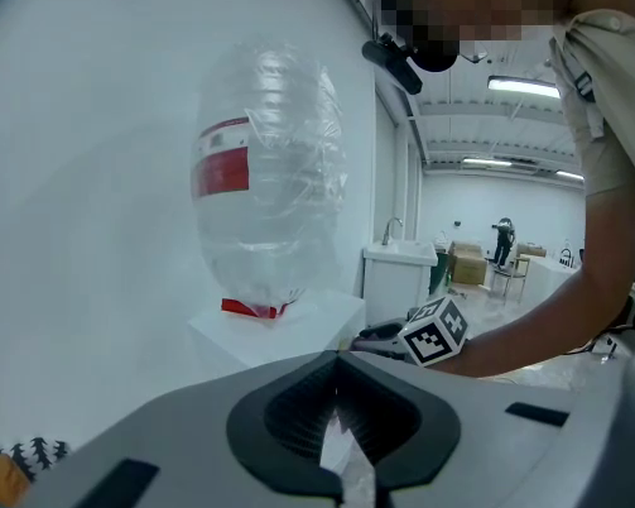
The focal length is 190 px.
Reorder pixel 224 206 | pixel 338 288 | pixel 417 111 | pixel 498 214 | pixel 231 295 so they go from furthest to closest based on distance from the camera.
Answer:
pixel 498 214
pixel 417 111
pixel 338 288
pixel 231 295
pixel 224 206

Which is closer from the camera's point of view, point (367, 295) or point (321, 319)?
point (321, 319)

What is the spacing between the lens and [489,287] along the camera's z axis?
8.411 ft

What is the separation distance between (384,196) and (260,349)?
2.589 metres

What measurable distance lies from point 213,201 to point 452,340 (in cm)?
38.0

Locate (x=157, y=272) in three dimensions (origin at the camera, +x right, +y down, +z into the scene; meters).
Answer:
(-0.357, 0.039, 0.357)

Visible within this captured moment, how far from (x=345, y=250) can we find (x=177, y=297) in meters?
0.918

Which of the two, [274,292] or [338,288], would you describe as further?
[338,288]

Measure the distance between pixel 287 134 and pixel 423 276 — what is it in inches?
50.77

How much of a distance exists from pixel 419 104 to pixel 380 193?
1.885m

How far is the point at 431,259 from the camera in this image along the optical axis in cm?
115.0

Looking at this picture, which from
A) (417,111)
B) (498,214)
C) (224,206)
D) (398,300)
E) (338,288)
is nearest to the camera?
(224,206)

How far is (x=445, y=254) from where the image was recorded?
214.4 cm

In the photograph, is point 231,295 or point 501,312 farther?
point 501,312

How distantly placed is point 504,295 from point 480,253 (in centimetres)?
96.9

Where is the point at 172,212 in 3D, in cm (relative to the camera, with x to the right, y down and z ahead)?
(-33.1, -9.3, 37.6)

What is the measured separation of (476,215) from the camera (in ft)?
12.804

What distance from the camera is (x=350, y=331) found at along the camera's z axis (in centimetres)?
34.8

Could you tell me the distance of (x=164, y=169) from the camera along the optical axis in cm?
34.8

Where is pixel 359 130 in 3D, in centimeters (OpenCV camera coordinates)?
(27.5, -85.4, 115.8)

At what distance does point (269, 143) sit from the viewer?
0.227m

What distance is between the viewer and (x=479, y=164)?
364.8 cm

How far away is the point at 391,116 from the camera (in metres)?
2.471
